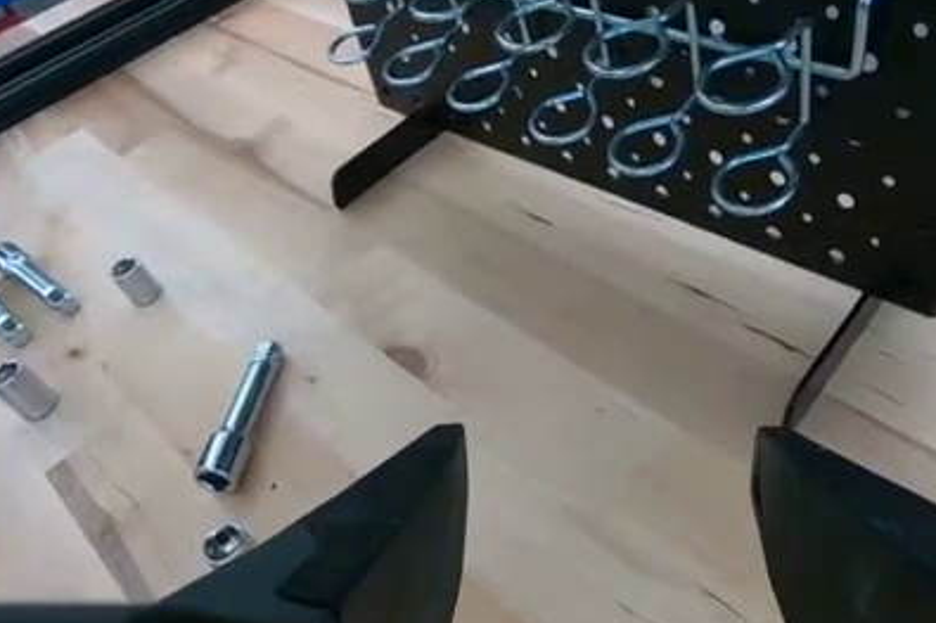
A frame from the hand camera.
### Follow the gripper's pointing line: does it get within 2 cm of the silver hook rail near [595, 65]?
No.

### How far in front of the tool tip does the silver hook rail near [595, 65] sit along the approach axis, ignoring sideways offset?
Roughly 21.3 cm.

